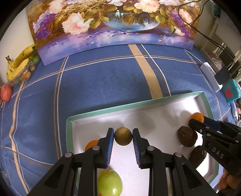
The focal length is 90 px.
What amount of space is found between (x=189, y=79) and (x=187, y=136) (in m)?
0.160

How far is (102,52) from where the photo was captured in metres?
0.223

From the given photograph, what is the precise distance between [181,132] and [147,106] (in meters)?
0.079

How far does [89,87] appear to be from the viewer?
6.97 inches

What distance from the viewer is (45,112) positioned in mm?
156

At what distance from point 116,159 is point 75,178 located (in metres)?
0.091

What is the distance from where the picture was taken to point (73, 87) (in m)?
0.177

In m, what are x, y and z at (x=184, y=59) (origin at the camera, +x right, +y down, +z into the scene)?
(0.220, -0.163, 0.237)

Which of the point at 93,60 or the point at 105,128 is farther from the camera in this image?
the point at 93,60

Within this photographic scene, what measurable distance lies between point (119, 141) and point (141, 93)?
0.325 ft

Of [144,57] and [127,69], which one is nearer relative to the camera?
[127,69]

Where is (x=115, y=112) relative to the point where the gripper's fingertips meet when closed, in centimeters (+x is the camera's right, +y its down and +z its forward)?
(-0.9, -2.3, 1.9)

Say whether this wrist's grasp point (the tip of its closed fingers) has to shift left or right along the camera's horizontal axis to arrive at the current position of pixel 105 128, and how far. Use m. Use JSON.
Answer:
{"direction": "left", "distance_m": 0.028}

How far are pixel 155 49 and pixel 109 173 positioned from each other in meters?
0.324

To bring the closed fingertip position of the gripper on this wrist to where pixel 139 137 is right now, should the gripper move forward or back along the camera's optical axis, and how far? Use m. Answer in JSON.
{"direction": "back", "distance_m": 0.035}

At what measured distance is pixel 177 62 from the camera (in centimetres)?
22.2

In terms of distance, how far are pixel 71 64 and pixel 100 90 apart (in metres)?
0.132

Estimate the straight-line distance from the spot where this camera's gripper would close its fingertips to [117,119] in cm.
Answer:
3.0

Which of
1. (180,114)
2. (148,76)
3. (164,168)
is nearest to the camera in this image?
(164,168)

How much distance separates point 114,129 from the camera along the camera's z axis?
0.151m

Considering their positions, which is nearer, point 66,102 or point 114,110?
point 114,110

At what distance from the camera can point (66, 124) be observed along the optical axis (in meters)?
0.122

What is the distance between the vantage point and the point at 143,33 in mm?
213

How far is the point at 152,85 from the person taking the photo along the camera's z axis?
0.589ft

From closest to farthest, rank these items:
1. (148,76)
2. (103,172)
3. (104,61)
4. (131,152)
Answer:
(103,172), (131,152), (148,76), (104,61)

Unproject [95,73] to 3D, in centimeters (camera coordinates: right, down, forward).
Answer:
(-5.9, -7.1, 19.0)

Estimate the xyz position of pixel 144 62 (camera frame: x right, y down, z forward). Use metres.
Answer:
(0.057, -0.107, 0.206)
